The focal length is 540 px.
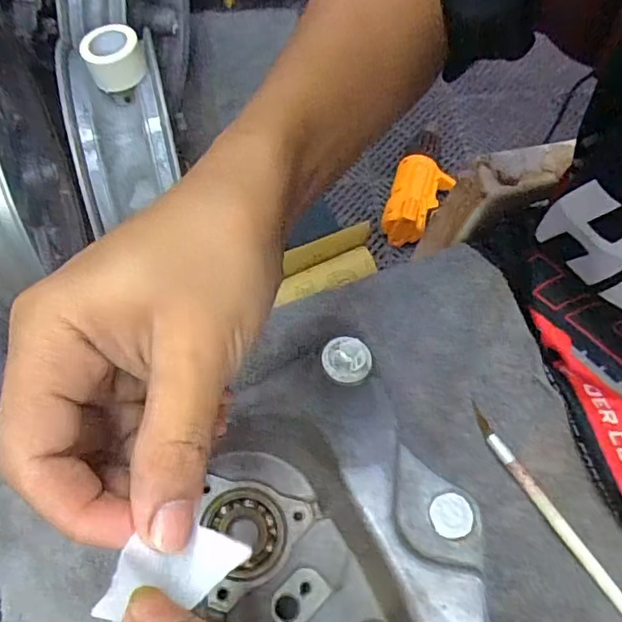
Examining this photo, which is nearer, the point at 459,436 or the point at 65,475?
the point at 65,475

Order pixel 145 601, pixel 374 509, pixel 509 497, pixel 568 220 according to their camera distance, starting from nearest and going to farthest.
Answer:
1. pixel 145 601
2. pixel 374 509
3. pixel 568 220
4. pixel 509 497

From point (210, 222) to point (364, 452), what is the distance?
143 millimetres

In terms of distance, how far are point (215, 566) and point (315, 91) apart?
0.175 metres

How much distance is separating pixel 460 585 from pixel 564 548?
0.103 m

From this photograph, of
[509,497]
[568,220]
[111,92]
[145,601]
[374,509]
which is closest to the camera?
[145,601]

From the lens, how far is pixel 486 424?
0.343m

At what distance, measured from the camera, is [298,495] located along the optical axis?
0.997 ft

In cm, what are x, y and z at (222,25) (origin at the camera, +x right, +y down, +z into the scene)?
(-18.9, -60.6, 116.6)

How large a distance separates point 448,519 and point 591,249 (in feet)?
0.503

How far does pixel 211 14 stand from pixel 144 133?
69.1cm

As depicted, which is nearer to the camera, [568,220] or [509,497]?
[568,220]

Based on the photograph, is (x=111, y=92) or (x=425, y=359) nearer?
(x=425, y=359)

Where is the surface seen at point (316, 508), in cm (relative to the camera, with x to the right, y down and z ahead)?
(0.3, 11.1, 29.9)

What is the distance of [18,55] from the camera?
81.3 cm

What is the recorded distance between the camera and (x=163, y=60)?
0.981 meters

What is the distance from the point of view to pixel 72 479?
0.148 metres

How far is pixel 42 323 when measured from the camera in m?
0.146

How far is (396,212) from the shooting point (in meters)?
0.887

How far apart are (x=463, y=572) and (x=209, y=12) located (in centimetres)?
120.9

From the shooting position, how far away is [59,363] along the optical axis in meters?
0.147

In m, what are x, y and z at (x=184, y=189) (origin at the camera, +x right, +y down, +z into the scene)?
(-0.042, -0.040, 0.177)

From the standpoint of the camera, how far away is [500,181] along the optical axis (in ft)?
1.412
